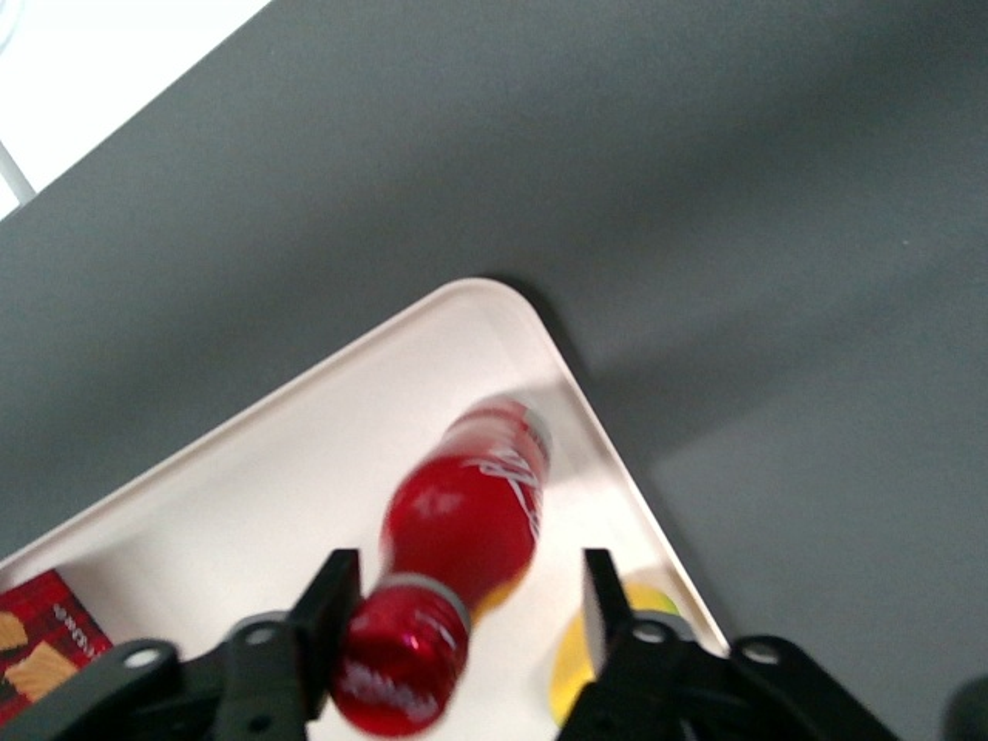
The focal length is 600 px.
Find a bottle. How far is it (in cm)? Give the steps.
Location: (460, 521)
Edge pixels: (381, 532), (500, 600)
Apparent size = √((500 − 381)² + (600 − 532)²) = 137 px
True size ≈ 3.8 cm
Distance from the camera = focal length × true size ÷ apparent size = 600 × 3.8 ÷ 137 = 16.6 cm
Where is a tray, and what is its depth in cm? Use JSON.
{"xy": [213, 539], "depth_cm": 32.2}
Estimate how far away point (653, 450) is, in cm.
29.1
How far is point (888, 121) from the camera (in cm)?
26.2
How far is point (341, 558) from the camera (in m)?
0.139
